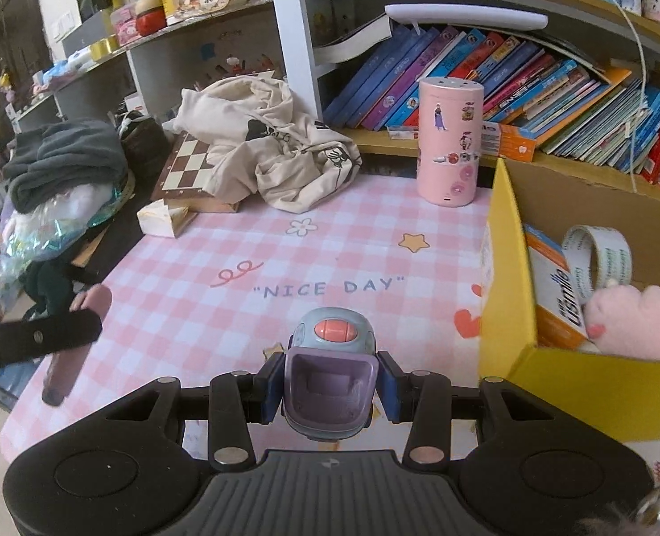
- Is the beige crumpled garment located at 268,148 further away from the camera than the pink sticker-covered cylinder located at 451,144?
- yes
- The pink sticker-covered cylinder located at 451,144 is how far from the yellow cardboard box located at 507,295?
- 9.3 inches
- Which of the yellow cardboard box located at 507,295 and the purple-grey toy car located at 331,375 is at the greater distance from the camera?
- the yellow cardboard box
- How far is pixel 438,417 from where the picture was taken?
- 2.7 inches
- Looking from the camera, how much further away is pixel 206,321 than the tape roll located at 600,255?
- 3.9 inches
